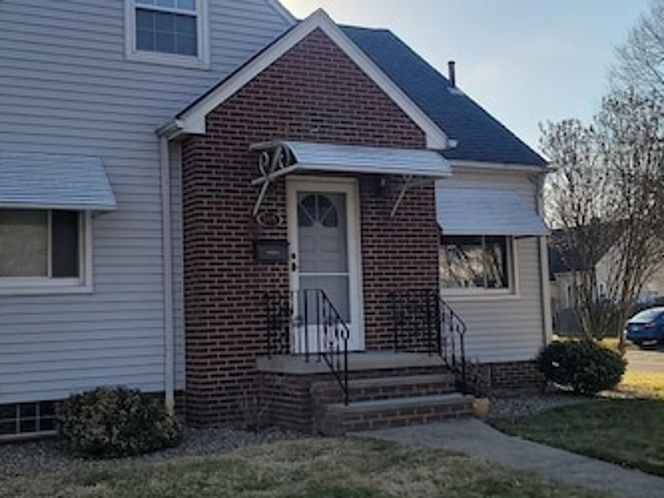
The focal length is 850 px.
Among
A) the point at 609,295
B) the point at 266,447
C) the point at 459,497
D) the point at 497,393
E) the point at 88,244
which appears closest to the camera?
the point at 459,497

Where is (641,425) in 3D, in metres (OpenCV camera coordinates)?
(3.57, 2.03, 10.00)

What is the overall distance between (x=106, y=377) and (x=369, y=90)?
518 centimetres

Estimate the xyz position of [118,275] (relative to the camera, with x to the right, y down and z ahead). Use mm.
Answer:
(-2667, 333, 10660)

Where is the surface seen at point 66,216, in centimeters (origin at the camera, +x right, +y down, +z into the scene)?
(-325, -41, 1043)

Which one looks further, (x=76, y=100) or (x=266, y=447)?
(x=76, y=100)

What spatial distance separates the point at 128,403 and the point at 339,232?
383 centimetres

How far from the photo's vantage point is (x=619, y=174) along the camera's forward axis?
22.0 meters

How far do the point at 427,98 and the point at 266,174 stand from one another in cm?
573

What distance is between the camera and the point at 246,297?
35.7 feet

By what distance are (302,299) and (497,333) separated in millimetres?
4014

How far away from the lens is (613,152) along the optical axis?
2241cm

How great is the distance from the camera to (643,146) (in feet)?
74.1

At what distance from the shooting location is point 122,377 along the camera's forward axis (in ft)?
34.9

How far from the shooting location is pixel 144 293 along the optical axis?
35.5ft

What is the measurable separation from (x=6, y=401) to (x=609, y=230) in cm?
1560

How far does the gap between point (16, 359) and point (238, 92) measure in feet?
13.9

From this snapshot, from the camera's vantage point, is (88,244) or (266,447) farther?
(88,244)

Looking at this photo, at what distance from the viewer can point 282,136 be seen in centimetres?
1115

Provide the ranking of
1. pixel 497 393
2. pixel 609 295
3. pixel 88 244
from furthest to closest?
pixel 609 295 → pixel 497 393 → pixel 88 244

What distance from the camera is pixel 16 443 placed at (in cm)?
993

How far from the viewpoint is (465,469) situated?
24.7ft

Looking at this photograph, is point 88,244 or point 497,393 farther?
point 497,393
